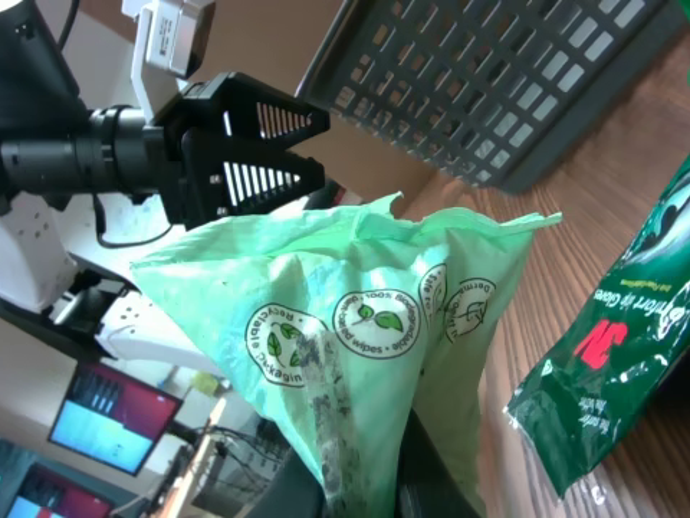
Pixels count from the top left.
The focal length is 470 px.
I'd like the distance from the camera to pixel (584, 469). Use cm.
~20.8 cm.
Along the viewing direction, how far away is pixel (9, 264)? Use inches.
~16.6 in.
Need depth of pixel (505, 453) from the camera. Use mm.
~348 mm.
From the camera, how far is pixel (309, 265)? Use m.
~0.083 m.
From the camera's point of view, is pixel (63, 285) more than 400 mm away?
Yes.
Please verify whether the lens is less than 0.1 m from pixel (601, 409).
No.
